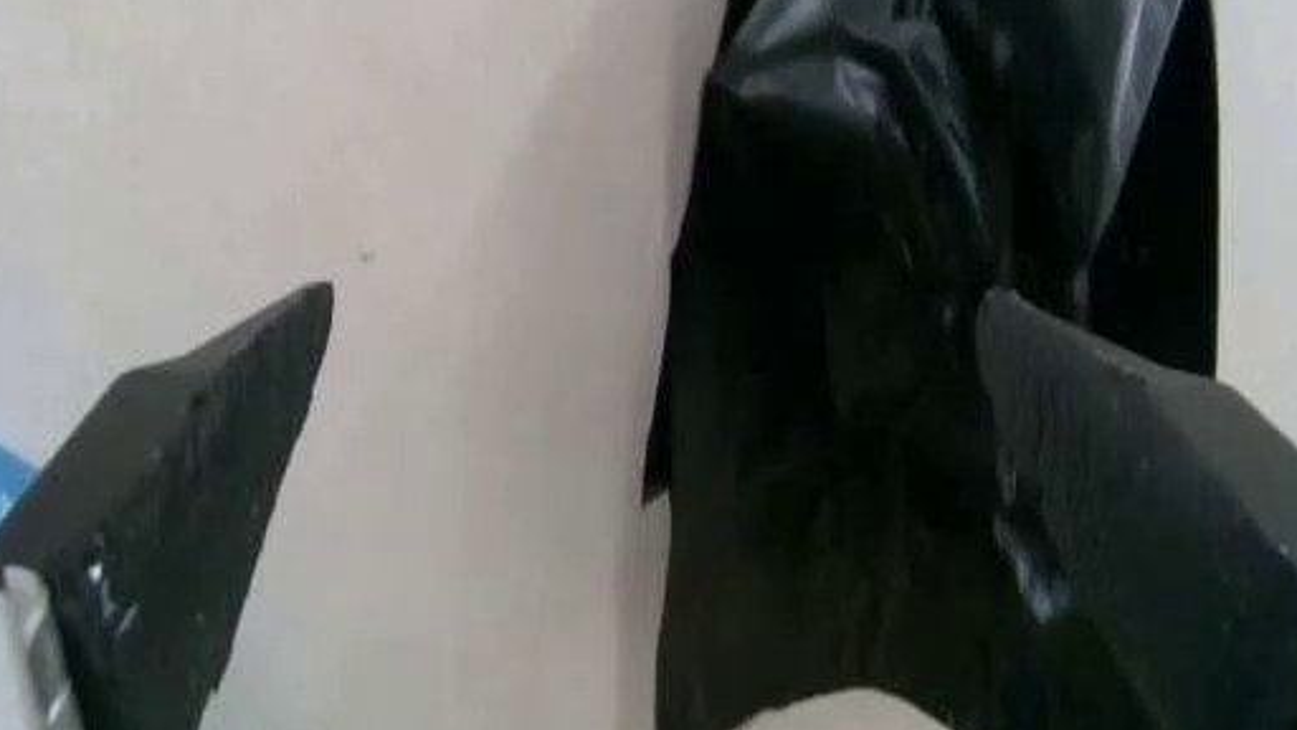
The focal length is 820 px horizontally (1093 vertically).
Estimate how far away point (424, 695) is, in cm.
51.9
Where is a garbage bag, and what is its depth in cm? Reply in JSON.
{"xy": [898, 112], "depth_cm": 37.7}
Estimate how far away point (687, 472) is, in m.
0.433
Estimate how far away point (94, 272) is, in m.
0.438
